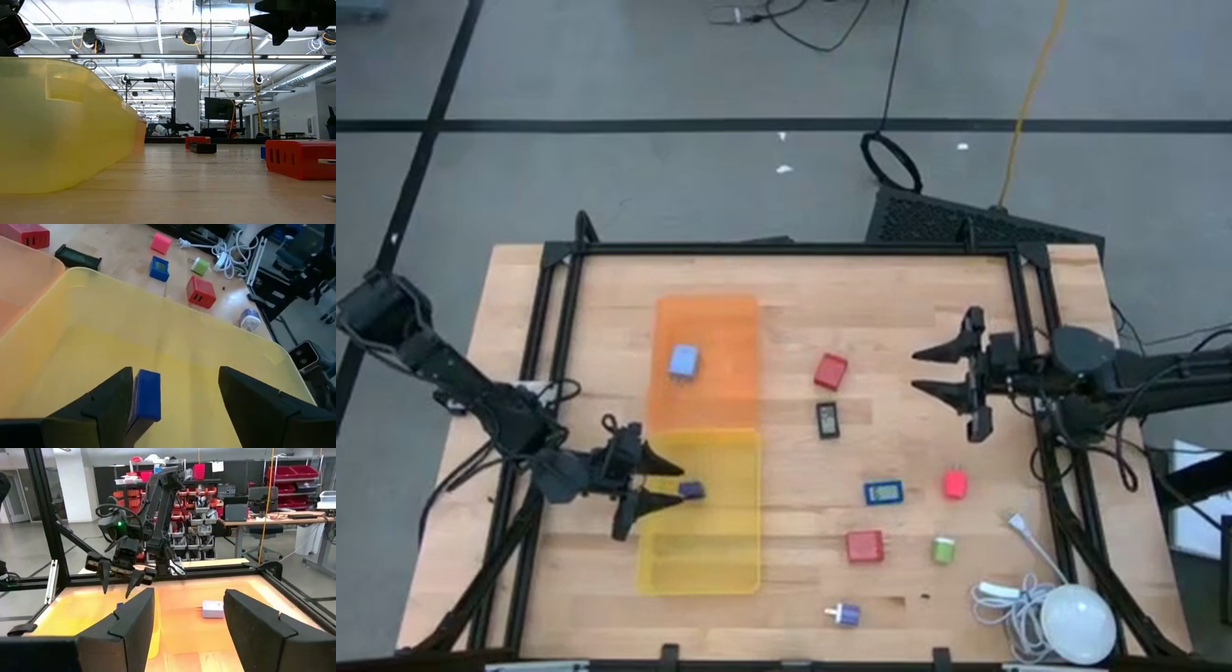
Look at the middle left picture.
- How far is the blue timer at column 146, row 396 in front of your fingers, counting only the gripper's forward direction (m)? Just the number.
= 0.008
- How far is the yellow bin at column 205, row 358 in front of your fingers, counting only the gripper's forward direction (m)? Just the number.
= 0.135
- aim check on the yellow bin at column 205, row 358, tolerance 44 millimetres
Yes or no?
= no
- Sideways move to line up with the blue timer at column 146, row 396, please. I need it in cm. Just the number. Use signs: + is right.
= -1.6
